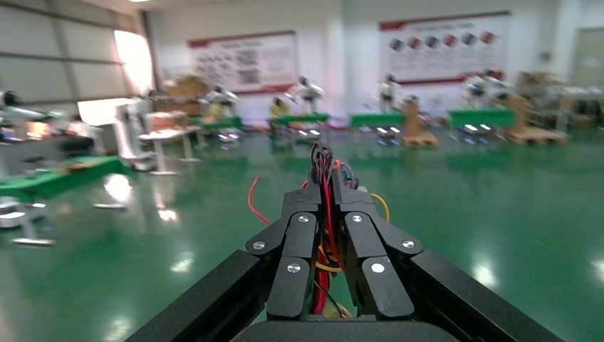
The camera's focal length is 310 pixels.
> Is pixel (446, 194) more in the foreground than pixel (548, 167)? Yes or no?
yes
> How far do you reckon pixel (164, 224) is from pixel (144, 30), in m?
6.60 metres
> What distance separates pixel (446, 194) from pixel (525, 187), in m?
0.93 metres
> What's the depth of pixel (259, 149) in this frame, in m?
6.14 metres
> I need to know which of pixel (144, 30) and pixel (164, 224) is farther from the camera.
pixel (144, 30)
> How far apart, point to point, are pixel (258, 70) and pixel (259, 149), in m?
2.49 metres
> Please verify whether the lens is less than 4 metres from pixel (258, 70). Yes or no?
no
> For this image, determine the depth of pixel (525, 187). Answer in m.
3.58 metres
